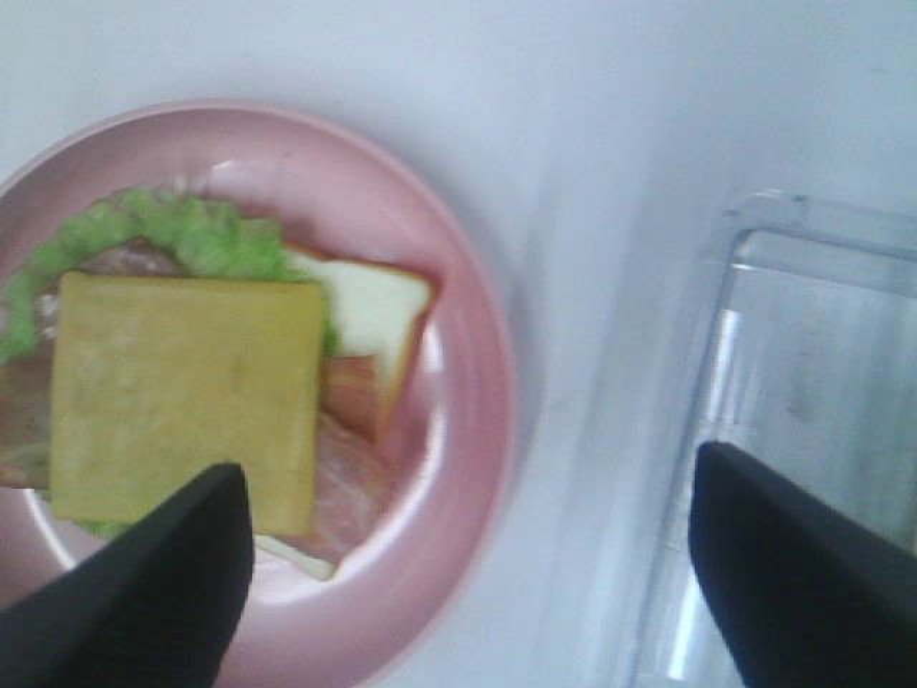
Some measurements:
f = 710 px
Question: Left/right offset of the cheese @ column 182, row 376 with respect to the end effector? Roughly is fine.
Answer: 9 cm to the left

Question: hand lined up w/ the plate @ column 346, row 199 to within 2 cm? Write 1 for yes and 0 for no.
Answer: 0

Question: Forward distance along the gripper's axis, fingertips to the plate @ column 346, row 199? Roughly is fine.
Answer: 16 cm

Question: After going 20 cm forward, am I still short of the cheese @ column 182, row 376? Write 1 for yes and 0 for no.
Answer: 0

